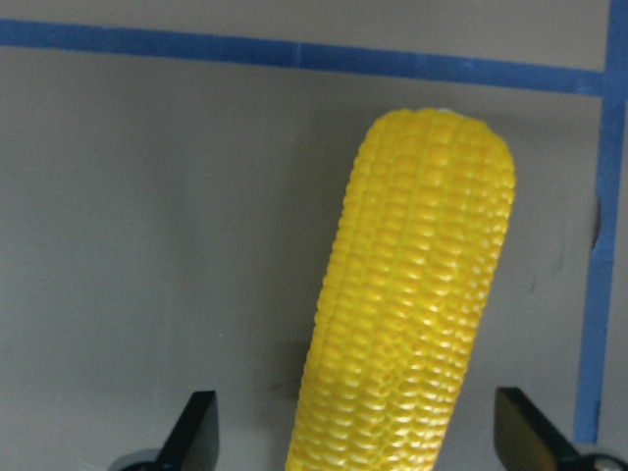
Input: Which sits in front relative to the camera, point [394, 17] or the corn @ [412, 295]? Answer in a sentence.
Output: The corn @ [412, 295] is closer.
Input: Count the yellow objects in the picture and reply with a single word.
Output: One
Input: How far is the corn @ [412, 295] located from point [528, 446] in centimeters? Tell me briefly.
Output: Straight line: 5.1 cm.
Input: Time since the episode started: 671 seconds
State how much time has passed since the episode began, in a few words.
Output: 671 seconds
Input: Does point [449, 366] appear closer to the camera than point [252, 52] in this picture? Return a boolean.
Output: true
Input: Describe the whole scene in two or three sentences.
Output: A yellow ear of corn, possibly a toy, lies on a plain grey surface marked with blue lines along the top and right. Dark gripper fingertips show at the bottom edge on either side of it. The image is slightly blurry.
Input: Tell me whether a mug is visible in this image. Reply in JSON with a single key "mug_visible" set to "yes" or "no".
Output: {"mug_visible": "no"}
